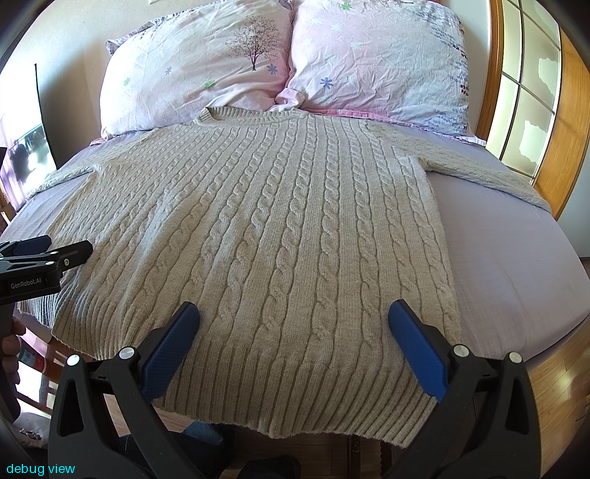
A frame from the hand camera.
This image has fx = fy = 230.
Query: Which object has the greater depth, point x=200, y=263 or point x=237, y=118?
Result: Point x=237, y=118
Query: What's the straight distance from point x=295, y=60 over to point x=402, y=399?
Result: About 0.539 meters
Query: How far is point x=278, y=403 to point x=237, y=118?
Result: About 0.429 meters
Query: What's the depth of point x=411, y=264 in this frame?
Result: About 0.120 meters
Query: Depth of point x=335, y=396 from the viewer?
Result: About 0.079 meters
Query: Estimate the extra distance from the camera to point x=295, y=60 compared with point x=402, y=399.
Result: About 0.286 meters
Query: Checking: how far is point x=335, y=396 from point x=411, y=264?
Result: About 0.084 meters
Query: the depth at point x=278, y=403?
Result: About 0.078 meters
